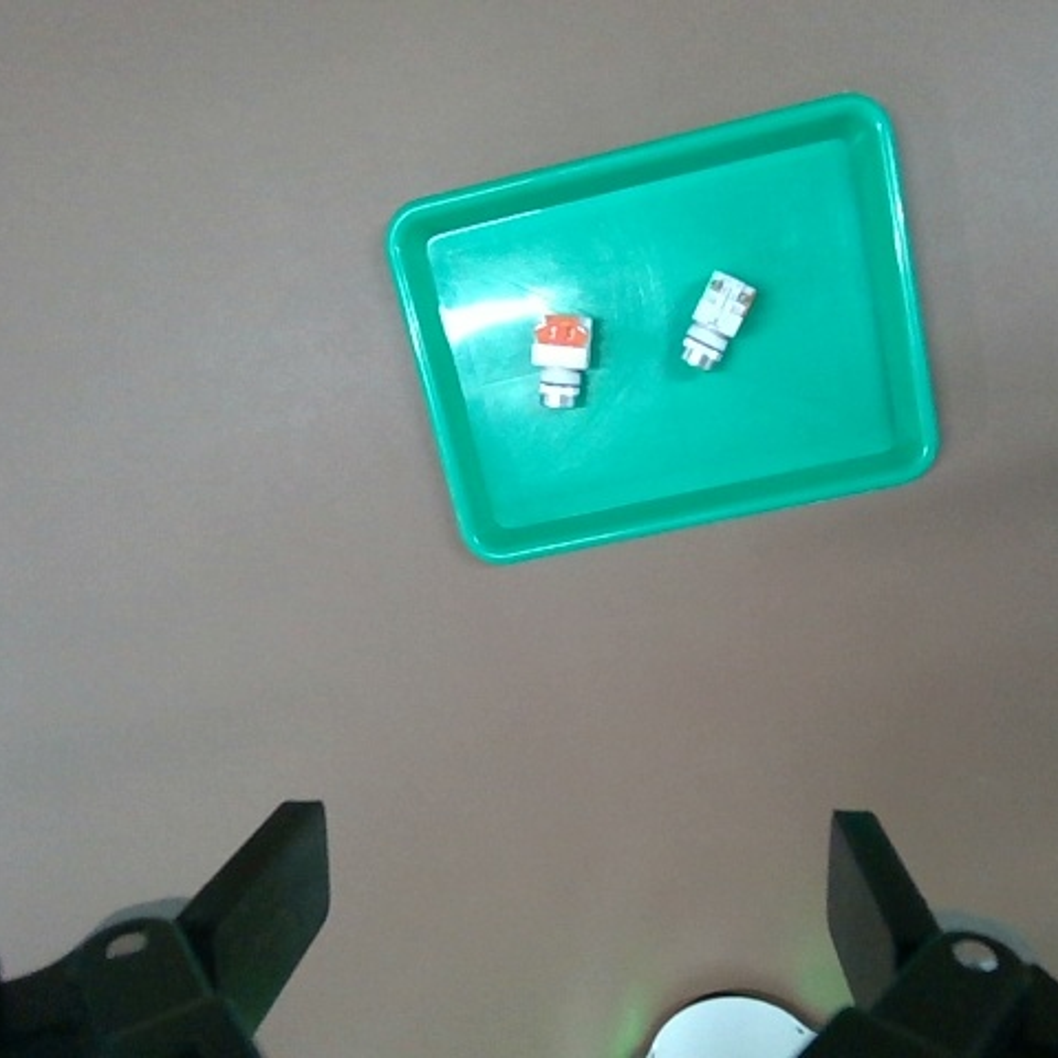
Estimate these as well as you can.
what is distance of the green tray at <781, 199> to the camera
57.0 centimetres

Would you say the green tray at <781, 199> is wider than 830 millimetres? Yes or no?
no

